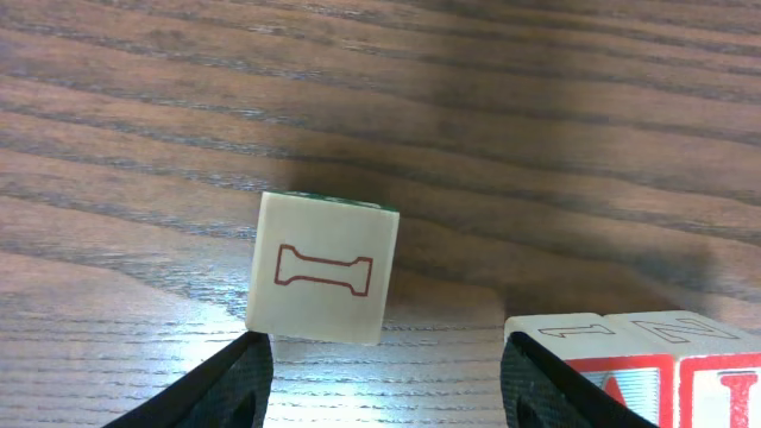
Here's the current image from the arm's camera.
> Left/right offset of the plain wood block seen at (326, 237) with respect to the end effector? (Unit: inches)
0.4 in to the left
> wrist view, how much up or down to line the jaws with the plain wood block seen at (326, 237)? (Unit: inches)
1.3 in up
